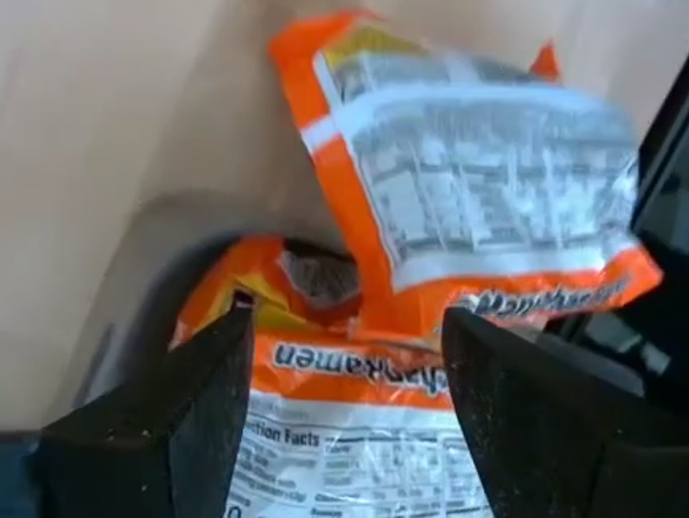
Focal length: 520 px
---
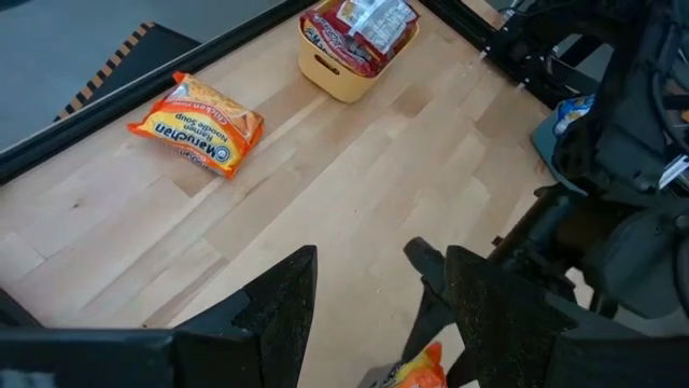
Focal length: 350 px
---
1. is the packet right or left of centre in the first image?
Right
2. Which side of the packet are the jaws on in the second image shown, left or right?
Right
